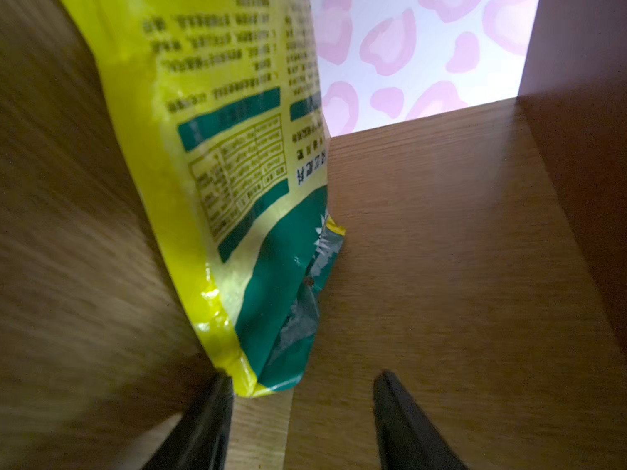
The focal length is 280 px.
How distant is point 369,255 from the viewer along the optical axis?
18.2cm

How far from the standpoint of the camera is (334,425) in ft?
0.44

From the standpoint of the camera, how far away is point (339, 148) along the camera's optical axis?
0.26 metres

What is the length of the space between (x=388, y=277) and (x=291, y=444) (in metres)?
0.10

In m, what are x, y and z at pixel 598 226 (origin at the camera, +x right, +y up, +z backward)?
(0.131, 0.004, -0.136)

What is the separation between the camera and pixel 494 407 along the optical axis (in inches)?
4.90

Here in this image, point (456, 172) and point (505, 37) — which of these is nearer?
point (456, 172)

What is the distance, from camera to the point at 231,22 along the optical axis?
72 millimetres

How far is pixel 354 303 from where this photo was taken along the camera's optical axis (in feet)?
0.54

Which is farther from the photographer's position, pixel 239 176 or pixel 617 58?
pixel 617 58

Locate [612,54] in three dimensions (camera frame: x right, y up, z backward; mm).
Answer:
(127, 72, -126)

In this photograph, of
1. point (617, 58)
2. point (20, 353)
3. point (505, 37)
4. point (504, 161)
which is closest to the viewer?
point (20, 353)

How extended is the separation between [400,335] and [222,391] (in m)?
0.10

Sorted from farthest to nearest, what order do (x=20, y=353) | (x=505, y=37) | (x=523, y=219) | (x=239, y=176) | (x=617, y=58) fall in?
(x=505, y=37), (x=523, y=219), (x=617, y=58), (x=239, y=176), (x=20, y=353)

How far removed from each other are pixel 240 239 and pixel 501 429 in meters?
0.13

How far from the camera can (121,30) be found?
0.175 ft

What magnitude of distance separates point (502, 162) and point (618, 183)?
0.234ft

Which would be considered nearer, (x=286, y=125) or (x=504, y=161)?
(x=286, y=125)

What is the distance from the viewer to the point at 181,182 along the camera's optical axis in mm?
66

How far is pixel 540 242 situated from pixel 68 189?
200mm

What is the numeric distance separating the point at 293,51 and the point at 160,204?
0.07m

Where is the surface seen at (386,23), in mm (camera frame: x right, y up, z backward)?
(85, 231, -329)

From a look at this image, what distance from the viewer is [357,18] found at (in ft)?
1.10
